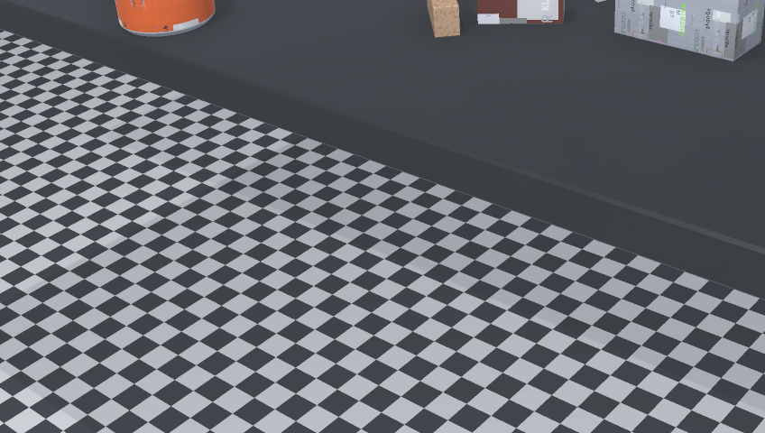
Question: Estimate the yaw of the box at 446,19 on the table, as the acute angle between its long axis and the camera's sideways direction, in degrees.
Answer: 87

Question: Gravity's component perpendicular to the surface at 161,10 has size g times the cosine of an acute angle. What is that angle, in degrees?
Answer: 90

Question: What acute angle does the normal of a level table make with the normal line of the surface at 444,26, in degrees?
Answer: 90

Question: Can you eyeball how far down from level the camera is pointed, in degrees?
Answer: 31

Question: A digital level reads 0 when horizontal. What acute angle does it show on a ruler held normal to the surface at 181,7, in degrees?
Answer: 0

